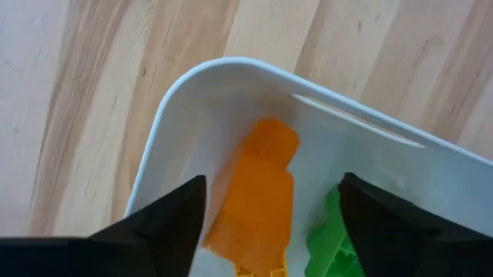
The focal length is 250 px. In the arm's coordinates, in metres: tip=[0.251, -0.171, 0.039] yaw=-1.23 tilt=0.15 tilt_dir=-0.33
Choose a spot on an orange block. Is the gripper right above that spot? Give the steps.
Orange block: pixel (258, 191)
Spot straight below the gripper: (271, 182)
Gap right in the picture ~ -0.006 m
Gap up in the picture ~ -0.003 m
Picture right, in the arm's axes = (cos(yaw), sin(yaw)) = (cos(-1.23), sin(-1.23)) = (0.334, -0.942)
Picture up, in the arm's axes = (-sin(yaw), cos(yaw)) = (0.942, 0.334)
Move = gap right * picture right + gap up * picture up = -0.006 * (0.334, -0.942) + (-0.003) * (0.942, 0.334) = (-0.005, 0.005) m
New position = tip + move = (0.251, -0.171) + (-0.005, 0.005) = (0.246, -0.166) m
Length of the move = sqrt((-0.005)**2 + 0.005**2) = 0.007 m
Lined up (within 0.02 m)? 0.007 < 0.02, so yes
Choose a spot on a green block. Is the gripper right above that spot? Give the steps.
Green block: pixel (334, 238)
Spot straight below the gripper: (271, 182)
Gap right in the picture ~ 0.038 m
Gap up in the picture ~ -0.041 m
Picture right, in the arm's axes = (cos(yaw), sin(yaw)) = (cos(-1.23), sin(-1.23)) = (0.334, -0.942)
Picture up, in the arm's axes = (-sin(yaw), cos(yaw)) = (0.942, 0.334)
Move = gap right * picture right + gap up * picture up = 0.038 * (0.334, -0.942) + (-0.041) * (0.942, 0.334) = (-0.026, -0.049) m
New position = tip + move = (0.251, -0.171) + (-0.026, -0.049) = (0.225, -0.220) m
Length of the move = sqrt((-0.026)**2 + (-0.049)**2) = 0.055 m
Lined up (within 0.02 m)? 0.055 >= 0.02, so no
